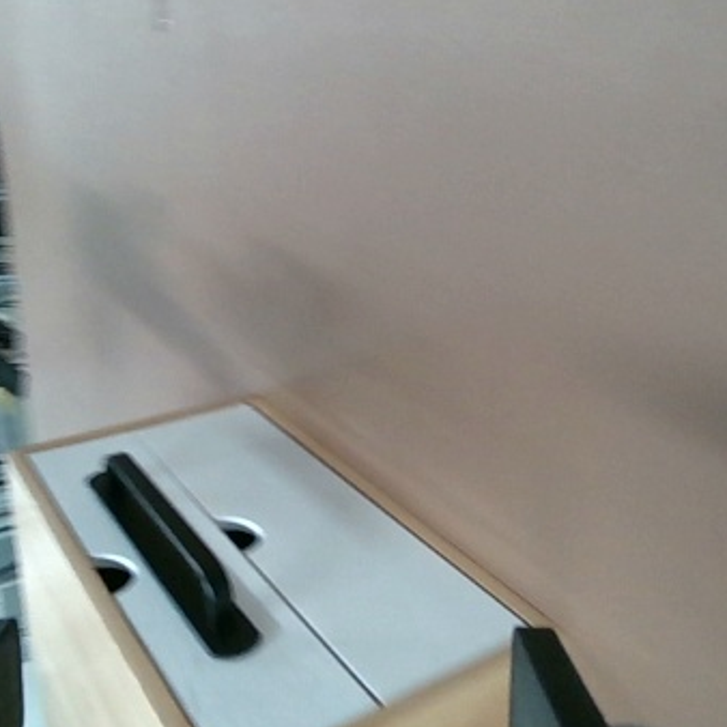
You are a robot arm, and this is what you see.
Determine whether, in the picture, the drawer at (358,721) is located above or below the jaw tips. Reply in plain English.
In the picture, the drawer at (358,721) is below the jaw tips.
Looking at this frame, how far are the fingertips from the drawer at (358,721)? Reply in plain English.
The drawer at (358,721) is located 9.6 inches from the end effector's fingertips.
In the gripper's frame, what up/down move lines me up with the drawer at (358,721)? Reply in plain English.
The gripper's vertical error to the drawer at (358,721), expressed in its own frame, is 5.5 inches down.
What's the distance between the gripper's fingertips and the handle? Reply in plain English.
The separation between the fingertips and the handle measures 12.9 inches.
